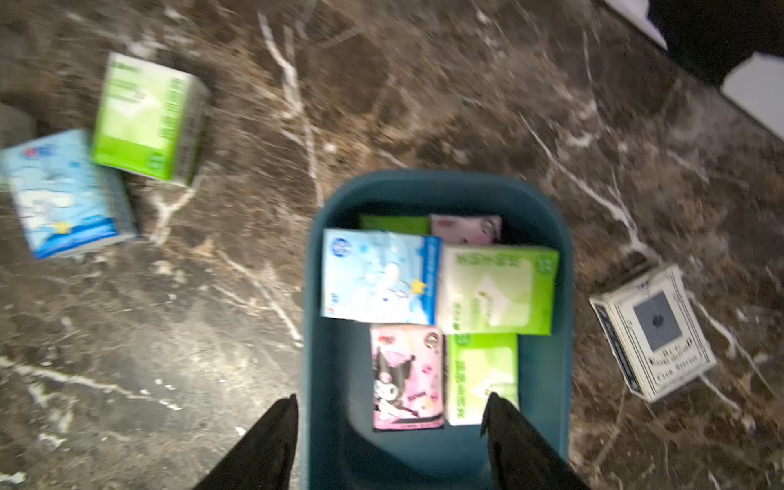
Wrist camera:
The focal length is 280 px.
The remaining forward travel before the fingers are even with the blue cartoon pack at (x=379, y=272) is 0.087 metres.
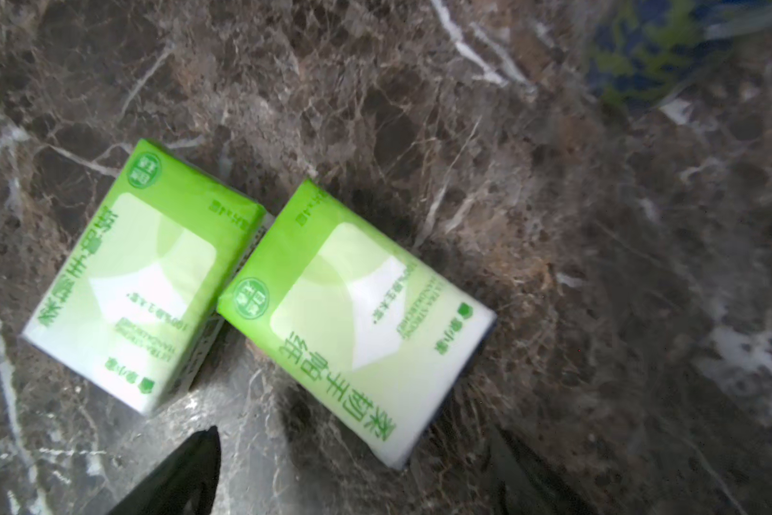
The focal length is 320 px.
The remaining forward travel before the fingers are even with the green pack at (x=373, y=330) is 0.014 metres.
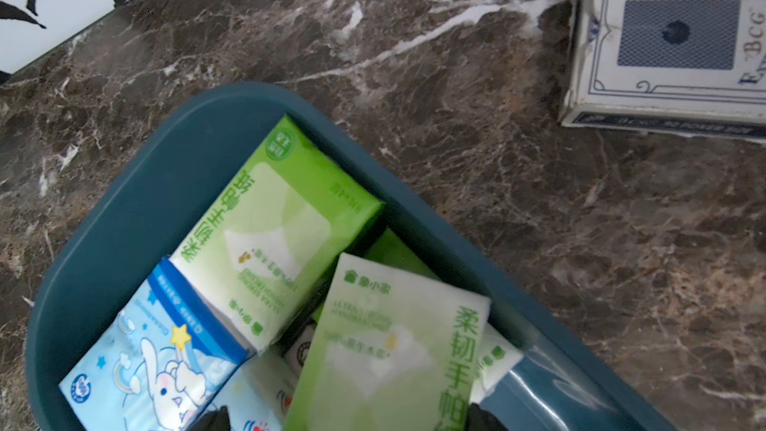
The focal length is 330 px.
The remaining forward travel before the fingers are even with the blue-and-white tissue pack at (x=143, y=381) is 0.030 metres.
